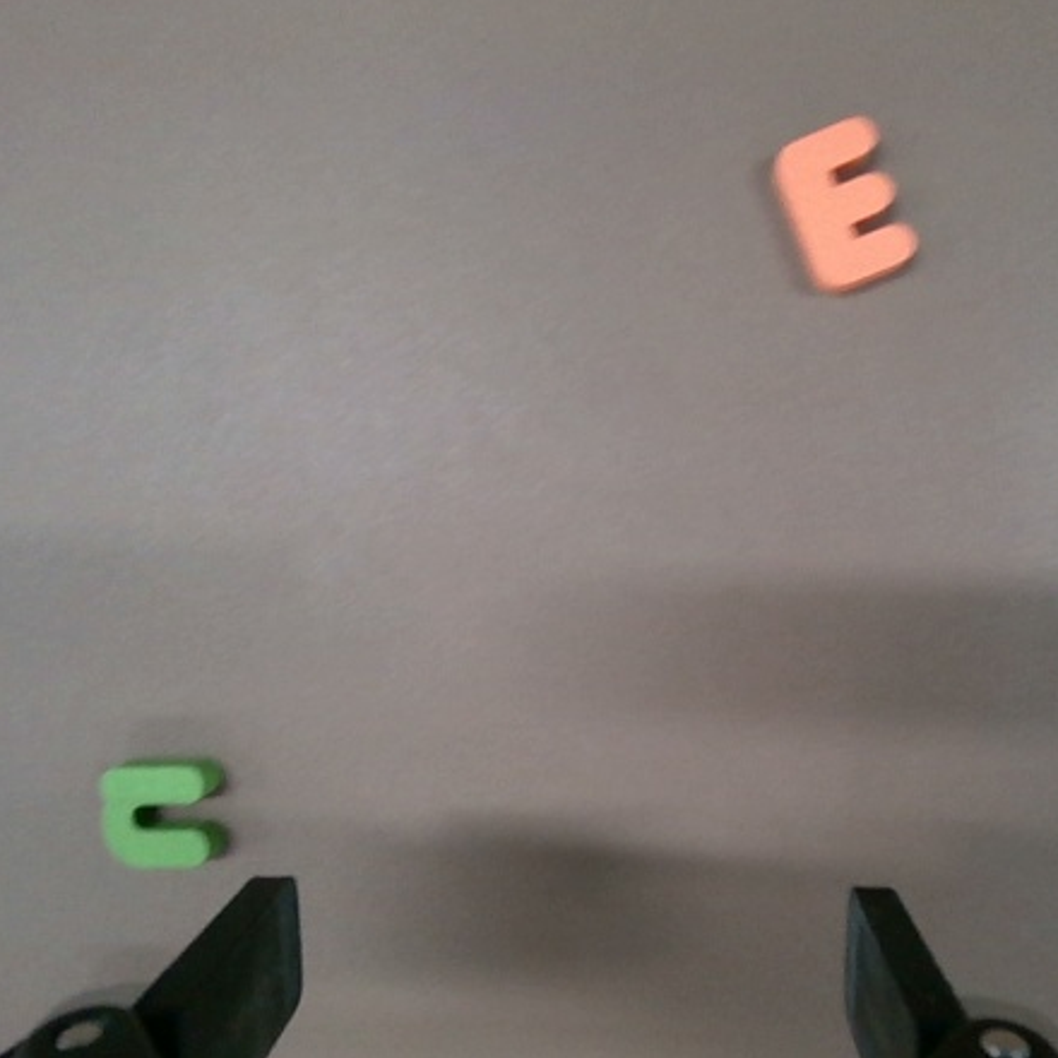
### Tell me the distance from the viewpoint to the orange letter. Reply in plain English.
The depth of the orange letter is 19.2 centimetres.

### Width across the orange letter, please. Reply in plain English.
The breadth of the orange letter is about 2.3 centimetres.

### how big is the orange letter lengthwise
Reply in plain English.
In real life, the orange letter is about 3.3 centimetres long.

